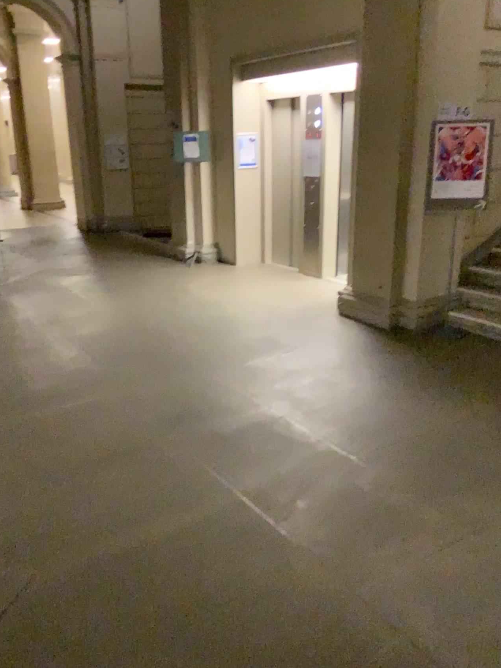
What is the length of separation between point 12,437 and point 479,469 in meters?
2.72

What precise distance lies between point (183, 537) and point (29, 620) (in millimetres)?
731

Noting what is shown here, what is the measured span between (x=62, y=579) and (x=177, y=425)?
1489 mm

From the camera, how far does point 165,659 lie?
2.17 m

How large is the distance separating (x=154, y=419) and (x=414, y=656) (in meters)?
2.28

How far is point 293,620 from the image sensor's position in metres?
2.32

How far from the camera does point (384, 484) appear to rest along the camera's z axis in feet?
10.7

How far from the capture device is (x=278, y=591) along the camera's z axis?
2.48 m

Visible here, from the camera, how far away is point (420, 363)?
4.99m

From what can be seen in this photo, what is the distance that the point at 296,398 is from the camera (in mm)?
4325

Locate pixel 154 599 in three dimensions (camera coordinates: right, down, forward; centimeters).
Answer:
(-38, 104, 244)

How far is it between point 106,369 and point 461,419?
2.64 m

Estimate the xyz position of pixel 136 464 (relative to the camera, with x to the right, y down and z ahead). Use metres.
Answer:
(-0.64, 0.72, 3.48)

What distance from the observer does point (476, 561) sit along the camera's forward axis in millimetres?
2652

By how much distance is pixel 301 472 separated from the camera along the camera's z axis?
3.37 m

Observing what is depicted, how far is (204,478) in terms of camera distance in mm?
3322

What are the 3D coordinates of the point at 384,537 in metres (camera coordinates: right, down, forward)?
(0.60, 0.92, 2.82)

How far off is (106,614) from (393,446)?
6.33 ft
